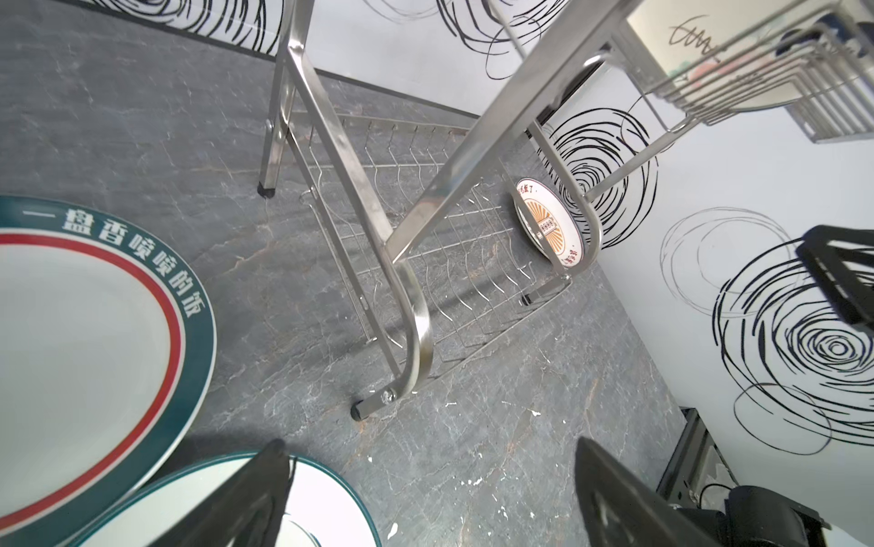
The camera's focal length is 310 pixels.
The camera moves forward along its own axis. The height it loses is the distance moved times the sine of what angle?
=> 45 deg
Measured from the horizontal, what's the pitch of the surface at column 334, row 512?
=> 29 deg
